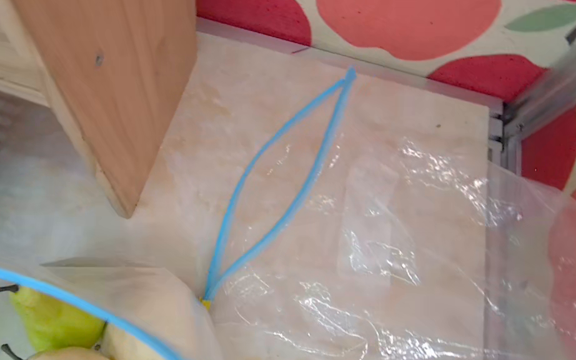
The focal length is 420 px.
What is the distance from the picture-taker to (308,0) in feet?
1.621

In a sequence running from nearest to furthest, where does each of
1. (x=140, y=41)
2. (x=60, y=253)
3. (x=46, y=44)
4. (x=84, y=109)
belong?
(x=46, y=44)
(x=84, y=109)
(x=140, y=41)
(x=60, y=253)

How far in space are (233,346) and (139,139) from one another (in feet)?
0.653

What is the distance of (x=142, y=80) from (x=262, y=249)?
0.199 metres

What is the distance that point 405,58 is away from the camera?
54.2 centimetres

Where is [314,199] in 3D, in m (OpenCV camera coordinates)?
(0.025, 0.019, 0.463)

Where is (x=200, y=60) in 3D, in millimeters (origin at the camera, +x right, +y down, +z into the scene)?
(-108, -135, 497)

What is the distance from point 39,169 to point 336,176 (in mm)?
320

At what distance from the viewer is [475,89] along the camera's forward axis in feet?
1.863

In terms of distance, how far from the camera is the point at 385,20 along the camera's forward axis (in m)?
0.504

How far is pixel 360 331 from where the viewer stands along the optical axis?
424mm

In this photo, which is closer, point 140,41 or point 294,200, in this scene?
point 140,41

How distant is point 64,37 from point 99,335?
0.696 ft

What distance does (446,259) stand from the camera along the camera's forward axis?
47.3 centimetres

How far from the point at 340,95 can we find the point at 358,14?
8.6 centimetres

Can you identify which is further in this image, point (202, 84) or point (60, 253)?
point (202, 84)

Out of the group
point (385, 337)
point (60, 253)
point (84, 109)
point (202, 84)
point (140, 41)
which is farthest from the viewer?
point (202, 84)

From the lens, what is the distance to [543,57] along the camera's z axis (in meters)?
0.519

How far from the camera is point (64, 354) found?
0.261m

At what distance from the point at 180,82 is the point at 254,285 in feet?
0.692

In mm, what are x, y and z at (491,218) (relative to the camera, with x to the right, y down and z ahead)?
(216, 39, 504)

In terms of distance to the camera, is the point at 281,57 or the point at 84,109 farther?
the point at 281,57

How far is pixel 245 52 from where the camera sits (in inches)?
20.32
